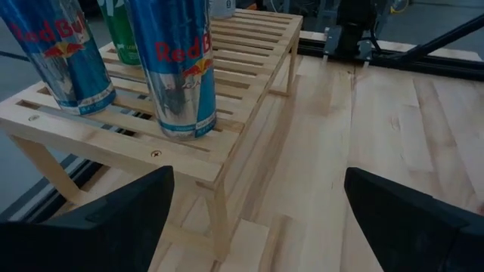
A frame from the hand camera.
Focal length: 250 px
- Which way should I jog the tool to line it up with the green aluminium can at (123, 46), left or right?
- left
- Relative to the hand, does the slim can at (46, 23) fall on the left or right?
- left
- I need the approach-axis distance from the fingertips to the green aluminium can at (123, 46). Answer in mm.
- 198 millimeters
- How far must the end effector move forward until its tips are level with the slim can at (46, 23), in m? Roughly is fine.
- 0.10 meters
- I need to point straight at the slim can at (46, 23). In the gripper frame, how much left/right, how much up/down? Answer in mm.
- left by 154 millimeters; up by 74 millimeters
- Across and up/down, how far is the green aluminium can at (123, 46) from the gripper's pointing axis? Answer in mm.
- left by 147 millimeters; up by 60 millimeters
